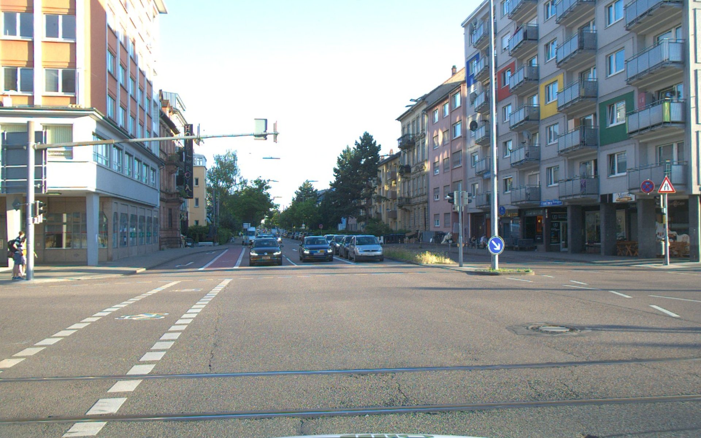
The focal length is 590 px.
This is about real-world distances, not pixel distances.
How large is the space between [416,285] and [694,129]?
2117 centimetres

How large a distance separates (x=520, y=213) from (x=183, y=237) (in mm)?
38179

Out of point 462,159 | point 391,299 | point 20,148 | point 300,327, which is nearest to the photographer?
point 300,327

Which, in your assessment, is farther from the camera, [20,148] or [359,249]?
[359,249]

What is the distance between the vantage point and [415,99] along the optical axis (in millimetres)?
72506

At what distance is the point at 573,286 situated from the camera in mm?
13750

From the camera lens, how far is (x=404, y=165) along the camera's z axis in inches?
3125

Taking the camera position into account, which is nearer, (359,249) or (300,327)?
(300,327)

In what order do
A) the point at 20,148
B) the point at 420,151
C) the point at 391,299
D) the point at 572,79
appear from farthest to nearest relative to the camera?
the point at 420,151
the point at 572,79
the point at 20,148
the point at 391,299

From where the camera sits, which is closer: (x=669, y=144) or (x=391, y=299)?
(x=391, y=299)

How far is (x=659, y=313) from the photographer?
954 centimetres

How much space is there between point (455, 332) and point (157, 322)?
4.67 m

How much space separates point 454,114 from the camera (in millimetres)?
60057

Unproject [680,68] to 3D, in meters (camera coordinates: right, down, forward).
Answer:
(15.73, -6.80, 28.59)

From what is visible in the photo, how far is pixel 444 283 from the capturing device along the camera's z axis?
48.2 ft

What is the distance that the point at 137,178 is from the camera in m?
46.9

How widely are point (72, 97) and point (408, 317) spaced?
29.0 meters

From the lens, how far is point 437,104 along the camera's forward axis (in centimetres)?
6626

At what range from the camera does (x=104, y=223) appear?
38194 mm

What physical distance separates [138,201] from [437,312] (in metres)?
43.5

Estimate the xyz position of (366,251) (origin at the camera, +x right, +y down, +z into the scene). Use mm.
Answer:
(555, 1939, 32991)

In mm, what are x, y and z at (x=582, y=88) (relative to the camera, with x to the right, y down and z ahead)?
(13764, -7364, 35865)

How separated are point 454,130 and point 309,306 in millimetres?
52700
